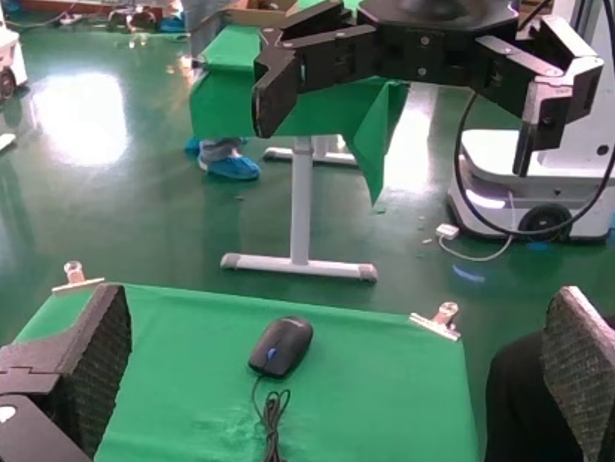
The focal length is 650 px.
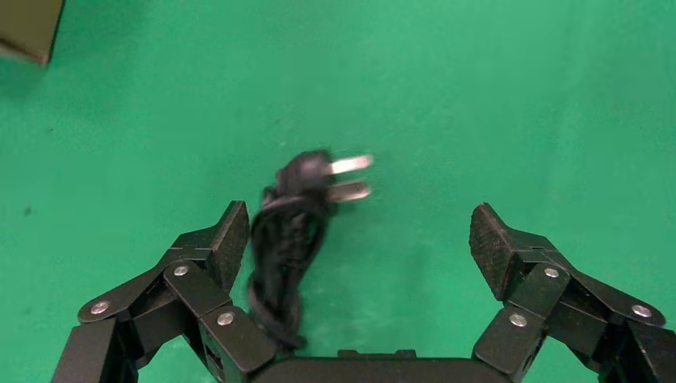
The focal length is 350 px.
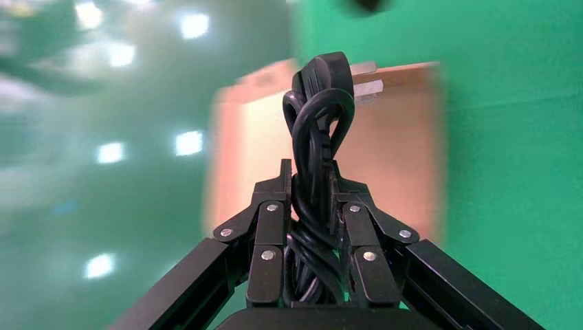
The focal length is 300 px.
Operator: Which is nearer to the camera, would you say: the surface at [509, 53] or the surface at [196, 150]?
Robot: the surface at [509, 53]
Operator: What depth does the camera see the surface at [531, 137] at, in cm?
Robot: 34.2 cm
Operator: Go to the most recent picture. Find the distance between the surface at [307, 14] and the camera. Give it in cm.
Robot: 49.0 cm
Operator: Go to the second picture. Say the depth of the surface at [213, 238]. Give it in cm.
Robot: 12.5 cm
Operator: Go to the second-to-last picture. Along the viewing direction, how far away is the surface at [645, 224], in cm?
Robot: 20.3 cm
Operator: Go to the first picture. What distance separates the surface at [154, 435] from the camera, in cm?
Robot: 71.3 cm
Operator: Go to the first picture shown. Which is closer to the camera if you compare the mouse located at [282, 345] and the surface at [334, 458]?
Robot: the surface at [334, 458]
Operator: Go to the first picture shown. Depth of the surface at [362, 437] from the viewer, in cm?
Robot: 73.6 cm
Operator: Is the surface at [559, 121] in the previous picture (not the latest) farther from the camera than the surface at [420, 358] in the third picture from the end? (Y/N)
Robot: N
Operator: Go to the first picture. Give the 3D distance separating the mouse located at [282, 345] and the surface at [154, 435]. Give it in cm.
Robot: 19.7 cm
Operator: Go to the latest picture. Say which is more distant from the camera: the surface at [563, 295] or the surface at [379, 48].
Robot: the surface at [379, 48]
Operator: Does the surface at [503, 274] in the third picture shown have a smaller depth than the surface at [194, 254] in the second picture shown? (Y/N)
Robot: N
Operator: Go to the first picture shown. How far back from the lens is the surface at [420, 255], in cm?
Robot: 200.5 cm
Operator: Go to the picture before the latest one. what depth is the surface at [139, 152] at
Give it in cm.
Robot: 19.7 cm
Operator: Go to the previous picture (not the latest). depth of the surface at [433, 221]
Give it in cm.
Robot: 20.3 cm
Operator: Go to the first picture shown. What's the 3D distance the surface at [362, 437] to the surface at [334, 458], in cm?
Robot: 4.6 cm
